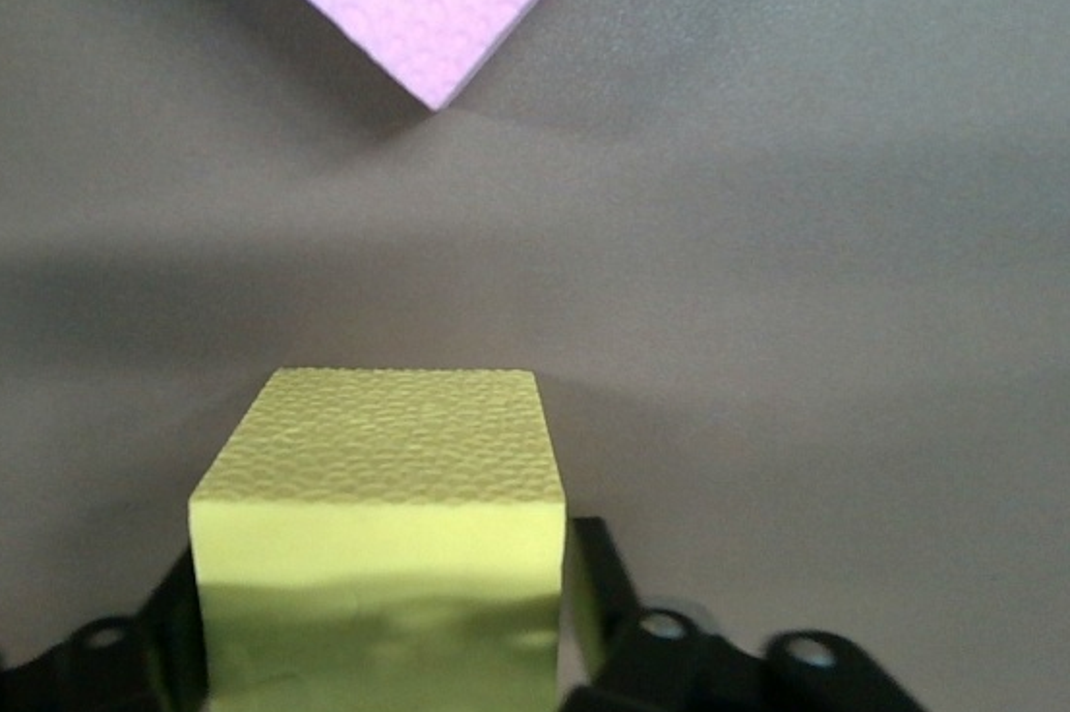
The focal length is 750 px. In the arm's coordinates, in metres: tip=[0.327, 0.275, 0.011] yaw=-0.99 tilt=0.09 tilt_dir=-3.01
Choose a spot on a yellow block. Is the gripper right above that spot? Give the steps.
Yellow block: pixel (384, 571)
Spot straight below the gripper: (406, 546)
Error right in the picture ~ 0.001 m
Error up in the picture ~ 0.024 m (measured in the arm's xy plane; from this camera angle, the point appears below the landing spot)
Picture right, in the arm's axes = (cos(yaw), sin(yaw)) = (cos(-0.99), sin(-0.99)) = (0.549, -0.836)
Picture up, in the arm's axes = (-sin(yaw), cos(yaw)) = (0.836, 0.549)
Move = error right * picture right + error up * picture up = 0.001 * (0.549, -0.836) + 0.024 * (0.836, 0.549) = (0.021, 0.012) m
Target = tip + move = (0.327, 0.275) + (0.021, 0.012) = (0.348, 0.287) m
Length of the move = sqrt(0.021**2 + 0.012**2) = 0.024 m
Lined up (within 0.02 m)? 0.024 >= 0.02, so no
